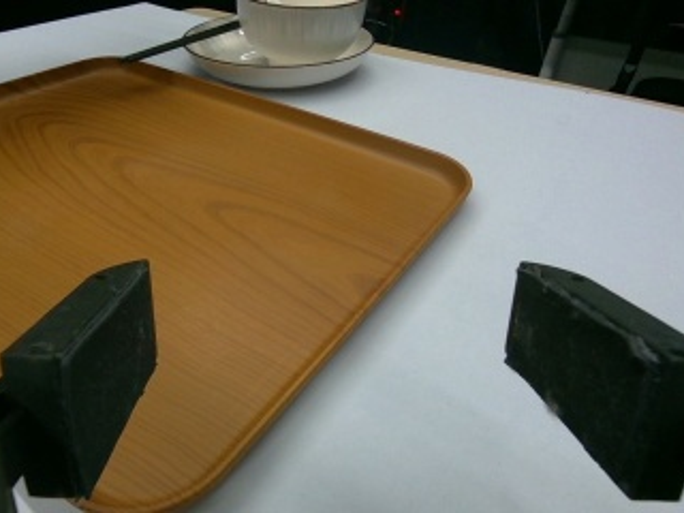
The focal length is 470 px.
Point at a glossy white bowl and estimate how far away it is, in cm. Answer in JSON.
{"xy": [300, 30], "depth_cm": 38.1}
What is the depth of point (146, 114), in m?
0.37
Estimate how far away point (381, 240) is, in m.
0.25
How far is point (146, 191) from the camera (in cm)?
28.3
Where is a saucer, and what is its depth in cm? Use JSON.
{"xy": [268, 75], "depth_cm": 38.3}
